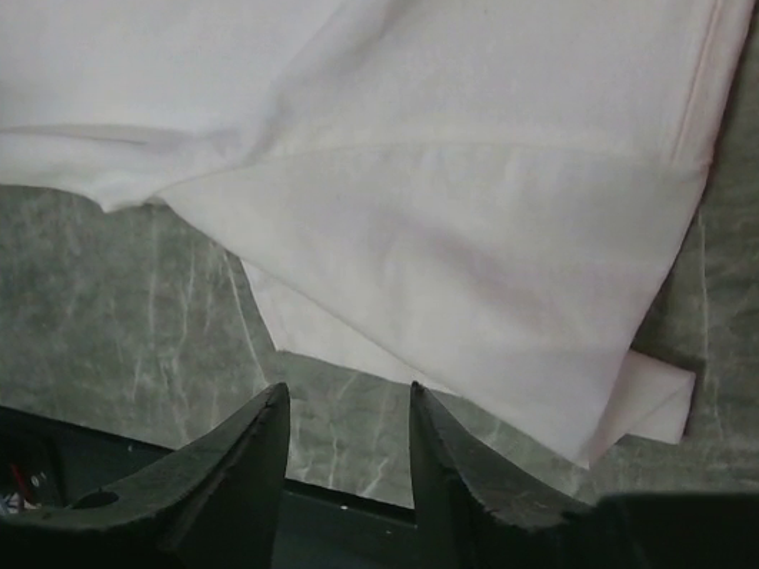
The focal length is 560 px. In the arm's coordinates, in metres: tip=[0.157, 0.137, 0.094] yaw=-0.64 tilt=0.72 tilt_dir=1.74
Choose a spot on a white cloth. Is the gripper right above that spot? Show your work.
White cloth: pixel (456, 173)
Where the gripper would land: (474, 303)
Error right in the image ≈ -0.012 m
Error up in the image ≈ 0.047 m
Image right, in the arm's axes = (cos(yaw), sin(yaw)) = (cos(-0.64), sin(-0.64)) = (0.802, -0.597)
Image up, in the arm's axes = (-sin(yaw), cos(yaw)) = (0.597, 0.802)
Move = error right × image right + error up × image up = -0.012 × (0.802, -0.597) + 0.047 × (0.597, 0.802) = (0.018, 0.045) m
Target = tip + move = (0.157, 0.137) + (0.018, 0.045) = (0.175, 0.182) m
Distance to move = √(0.018² + 0.045²) = 0.048 m
Lined up (within 0.02 m)? 0.048 ≥ 0.02, so no
